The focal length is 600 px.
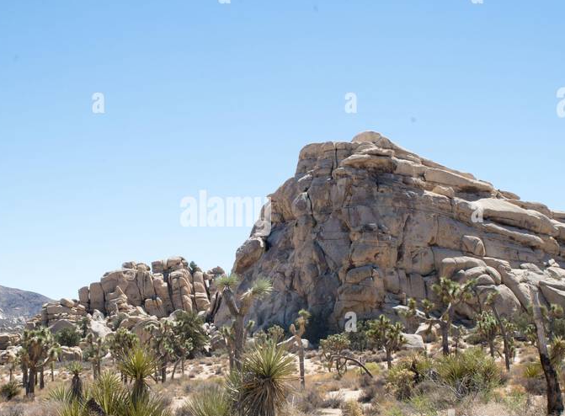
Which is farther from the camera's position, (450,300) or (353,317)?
(353,317)

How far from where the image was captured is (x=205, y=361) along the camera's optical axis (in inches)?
2669

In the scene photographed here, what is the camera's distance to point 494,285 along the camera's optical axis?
227 ft

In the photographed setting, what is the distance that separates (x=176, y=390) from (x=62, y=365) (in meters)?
37.5

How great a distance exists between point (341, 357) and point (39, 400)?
82.6ft

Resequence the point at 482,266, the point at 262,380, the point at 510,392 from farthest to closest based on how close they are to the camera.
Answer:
the point at 482,266
the point at 510,392
the point at 262,380

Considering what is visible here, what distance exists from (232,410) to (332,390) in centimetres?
1837

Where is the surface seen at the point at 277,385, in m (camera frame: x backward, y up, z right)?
(-13.78, -4.15, -0.13)

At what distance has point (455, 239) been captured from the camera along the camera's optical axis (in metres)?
78.7

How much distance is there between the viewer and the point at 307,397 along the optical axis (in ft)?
79.4

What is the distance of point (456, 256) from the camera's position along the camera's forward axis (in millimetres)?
76720

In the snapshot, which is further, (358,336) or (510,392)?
(358,336)

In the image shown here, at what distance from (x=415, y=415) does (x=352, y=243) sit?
209 feet

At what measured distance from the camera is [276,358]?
14040 mm

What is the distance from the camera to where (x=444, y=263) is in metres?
74.5

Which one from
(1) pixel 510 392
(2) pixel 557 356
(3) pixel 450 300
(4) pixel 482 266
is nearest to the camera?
(1) pixel 510 392

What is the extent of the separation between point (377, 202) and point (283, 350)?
67.3m

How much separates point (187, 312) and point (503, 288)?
118 ft

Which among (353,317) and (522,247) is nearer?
(353,317)

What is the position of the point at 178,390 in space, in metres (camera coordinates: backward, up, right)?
(-32.87, -10.33, -5.91)

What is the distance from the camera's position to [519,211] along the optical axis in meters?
83.0

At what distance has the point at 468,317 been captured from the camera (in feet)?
230

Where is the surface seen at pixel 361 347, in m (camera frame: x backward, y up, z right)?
(-62.08, -14.49, 8.08)
